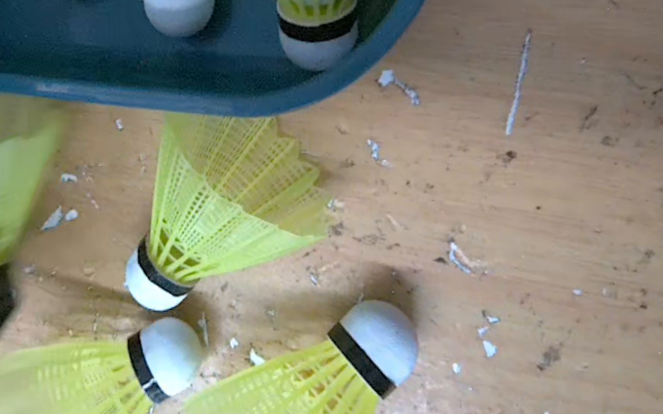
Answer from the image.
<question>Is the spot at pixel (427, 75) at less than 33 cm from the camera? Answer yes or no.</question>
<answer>Yes.</answer>
